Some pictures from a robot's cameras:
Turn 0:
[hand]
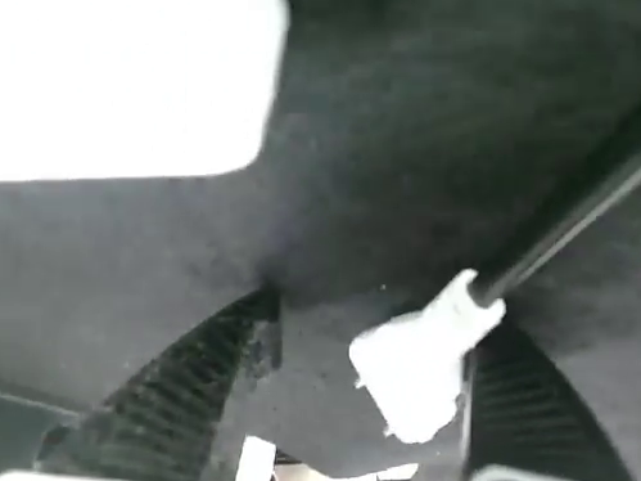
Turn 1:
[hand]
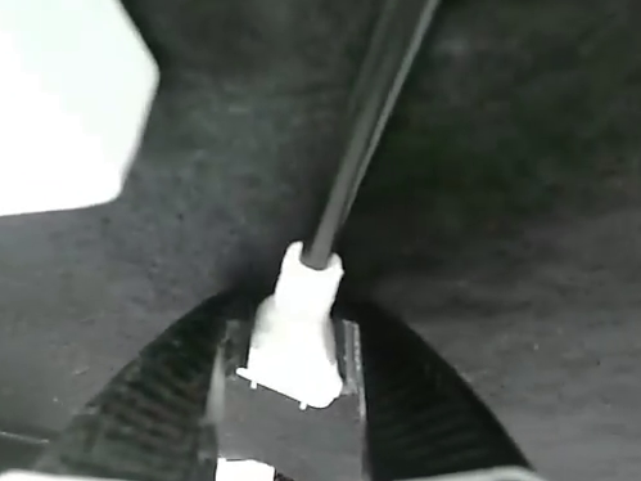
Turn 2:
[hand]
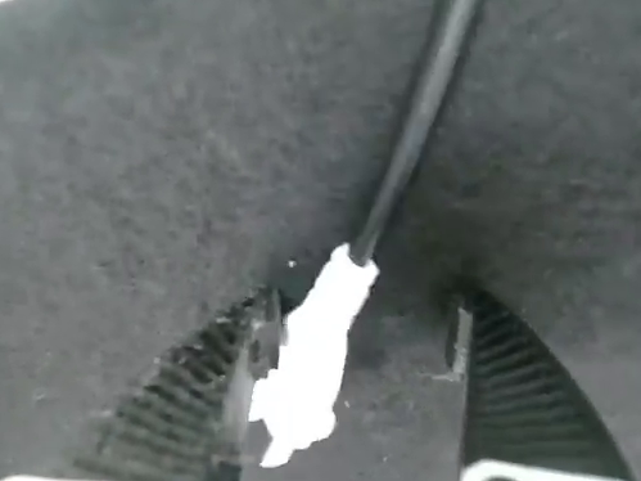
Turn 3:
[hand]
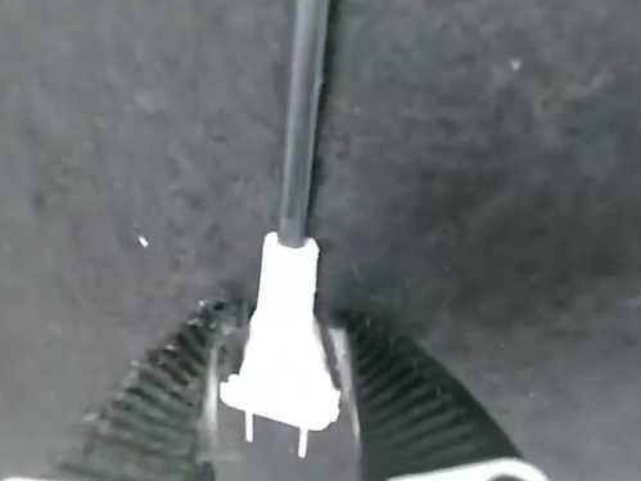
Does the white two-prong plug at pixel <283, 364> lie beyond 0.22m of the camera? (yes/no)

no

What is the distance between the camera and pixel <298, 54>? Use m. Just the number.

0.084

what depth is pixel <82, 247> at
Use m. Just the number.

0.109

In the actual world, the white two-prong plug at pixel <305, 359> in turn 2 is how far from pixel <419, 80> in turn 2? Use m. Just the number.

0.065

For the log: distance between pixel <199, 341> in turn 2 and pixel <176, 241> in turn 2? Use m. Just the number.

0.020

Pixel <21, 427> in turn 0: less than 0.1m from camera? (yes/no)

no

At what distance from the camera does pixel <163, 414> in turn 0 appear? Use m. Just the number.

0.092

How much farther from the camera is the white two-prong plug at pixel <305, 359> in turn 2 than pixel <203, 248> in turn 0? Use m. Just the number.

0.023

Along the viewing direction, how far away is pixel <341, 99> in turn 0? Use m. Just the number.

0.066

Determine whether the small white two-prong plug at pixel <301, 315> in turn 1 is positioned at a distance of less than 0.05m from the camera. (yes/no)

no

